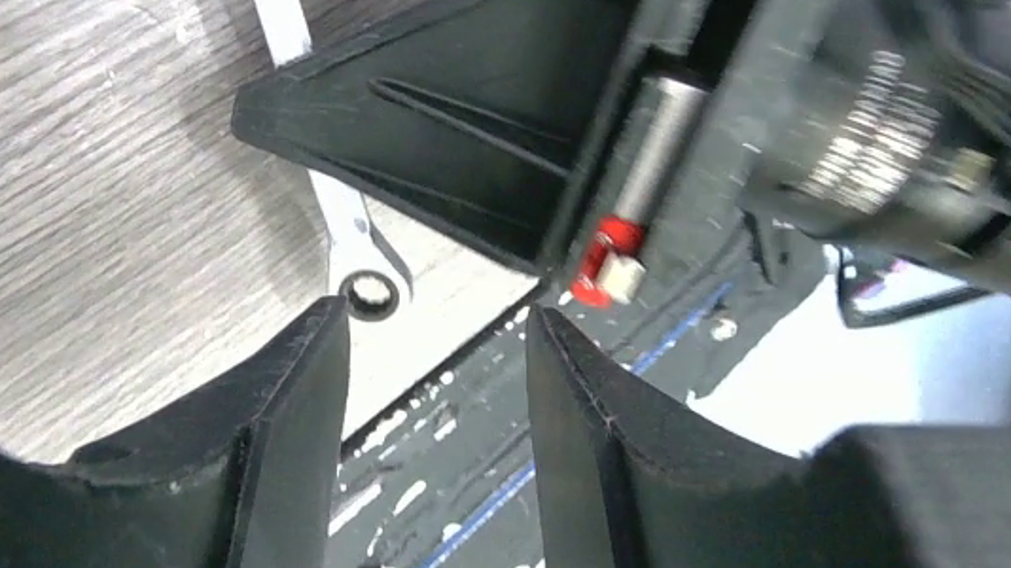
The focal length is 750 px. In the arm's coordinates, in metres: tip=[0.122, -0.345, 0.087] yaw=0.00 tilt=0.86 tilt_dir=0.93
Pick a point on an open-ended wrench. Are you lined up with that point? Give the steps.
Open-ended wrench: at (366, 271)
Going straight down, the gripper lands at: (325, 261)
Gap right in the image ≈ 0.009 m
Gap up in the image ≈ -0.003 m
Image right, in the arm's axes = (cos(yaw), sin(yaw)) = (cos(0.00), sin(0.00)) = (1.000, 0.000)
Image up, in the arm's axes = (-sin(yaw), cos(yaw)) = (0.000, 1.000)
Move = gap right * image right + gap up * image up = 0.009 * (1.000, 0.000) + (-0.003) * (0.000, 1.000) = (0.009, -0.003) m
New position = tip + move = (0.122, -0.345) + (0.009, -0.003) = (0.131, -0.348) m
Length of the move = sqrt(0.009^2 + (-0.003)^2) = 0.009 m
Lined up (within 0.02 m)? 0.009 < 0.02, so yes
